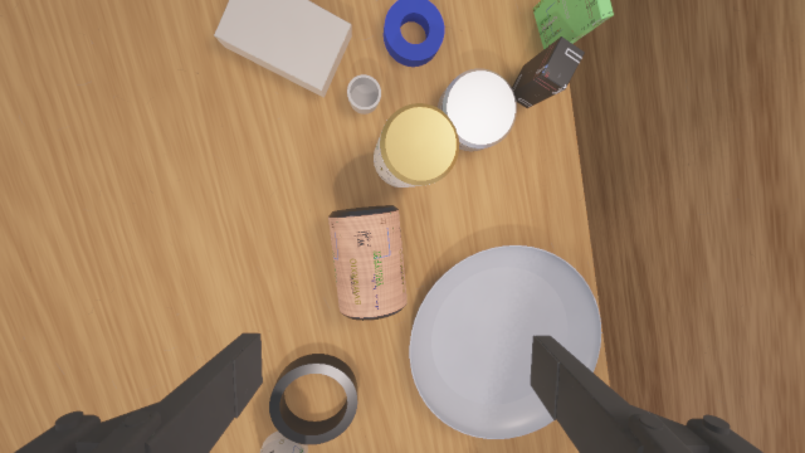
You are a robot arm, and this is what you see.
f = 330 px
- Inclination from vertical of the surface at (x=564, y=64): 90°
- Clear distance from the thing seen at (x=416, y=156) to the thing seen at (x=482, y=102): 0.9 inches
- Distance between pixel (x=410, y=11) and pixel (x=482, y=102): 4.8 inches
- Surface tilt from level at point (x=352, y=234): 21°
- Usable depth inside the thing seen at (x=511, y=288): 0.9 inches
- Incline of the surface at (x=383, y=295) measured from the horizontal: 16°
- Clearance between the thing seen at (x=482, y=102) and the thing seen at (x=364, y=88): 2.6 inches
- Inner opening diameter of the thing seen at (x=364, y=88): 1.2 inches
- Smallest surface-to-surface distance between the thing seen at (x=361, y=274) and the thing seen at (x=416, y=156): 0.8 inches
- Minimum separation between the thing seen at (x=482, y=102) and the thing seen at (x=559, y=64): 0.3 inches
